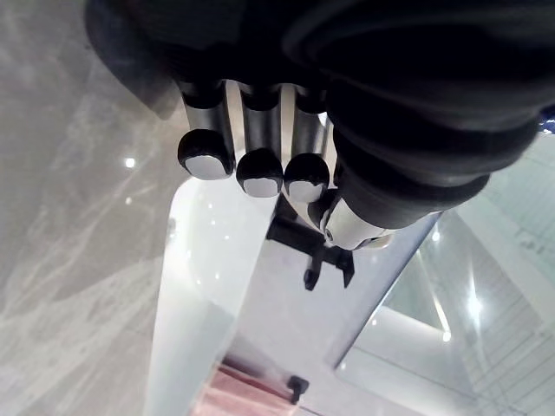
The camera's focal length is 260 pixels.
Depth reading at the point at column 32, row 172?
=> 8.8 cm
Say the depth of the point at column 186, row 91.
=> 9.5 cm
The point at column 313, row 146 from the point at column 147, row 311, distance?
=> 17.5 cm
How much distance separates the camera from the point at column 147, row 311?
=> 19.8 cm
Compute the depth of the point at column 121, row 77 in camera coordinates.
=> 9.9 cm
How far away from the viewer does the point at column 355, row 143 sit?
=> 6.9 cm
What's the depth to the point at column 313, row 146?
=> 11.8 cm
